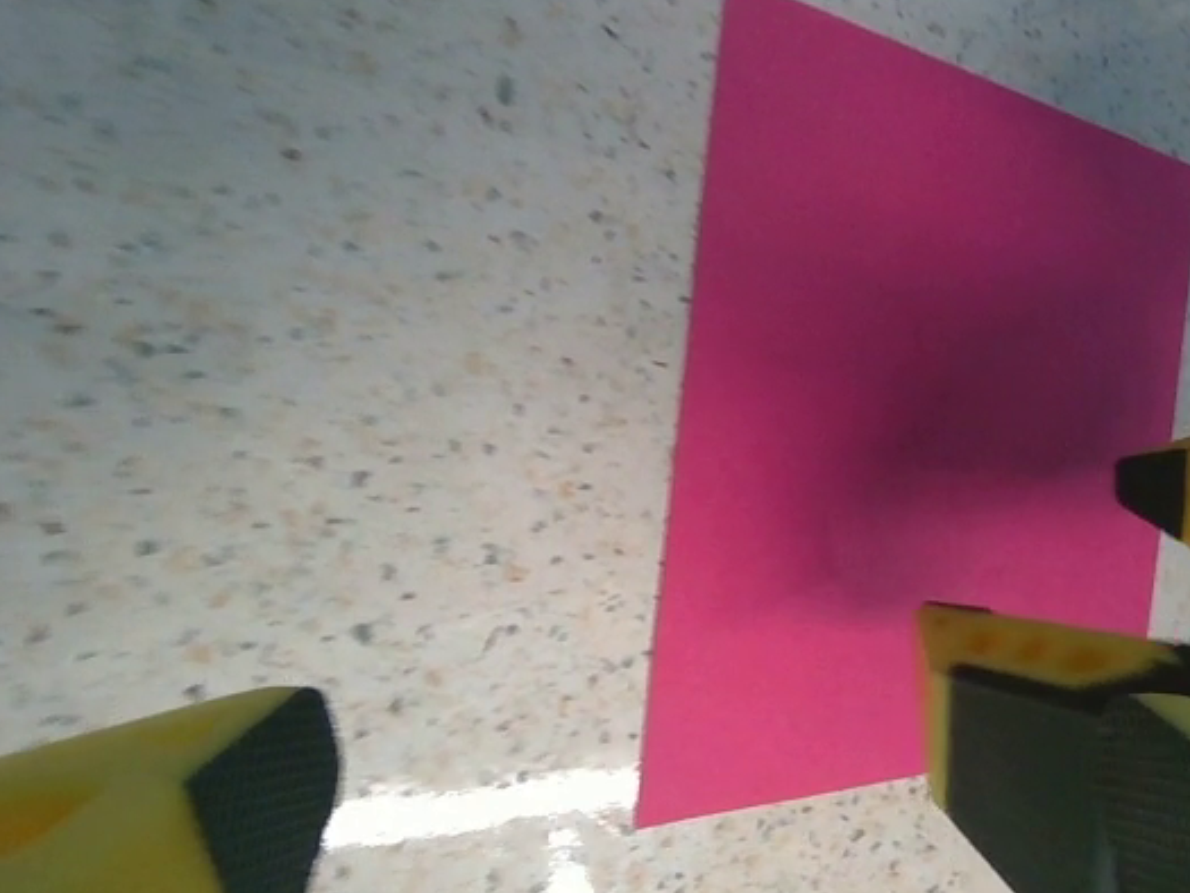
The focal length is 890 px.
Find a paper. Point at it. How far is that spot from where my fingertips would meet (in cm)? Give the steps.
Where the fingertips would meet: at (714, 733), depth: about 9.3 cm
Paper: at (941, 279), depth: about 23.3 cm
Ahead = object depth - fingertip depth = 23.3 - 9.3 = 14.0 cm
Right of the fingertips: about 6.2 cm
Down from the fingertips: about -6.8 cm
Total distance = sqrt(ahead^2 + right^2 + down^2) = sqrt(14.0^2 + 6.2^2 + (-6.8)^2) = 16.8 cm
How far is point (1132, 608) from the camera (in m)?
0.289
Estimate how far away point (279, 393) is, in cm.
15.3
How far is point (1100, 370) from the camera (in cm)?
27.1
